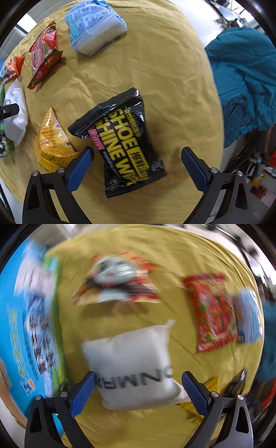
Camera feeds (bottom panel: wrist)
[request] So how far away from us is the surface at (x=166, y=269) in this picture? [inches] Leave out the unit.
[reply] 4.8
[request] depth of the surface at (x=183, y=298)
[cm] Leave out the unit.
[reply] 12.6
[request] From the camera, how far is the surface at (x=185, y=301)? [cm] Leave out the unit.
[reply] 12.7
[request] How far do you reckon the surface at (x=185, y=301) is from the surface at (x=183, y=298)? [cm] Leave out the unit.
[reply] 0.6
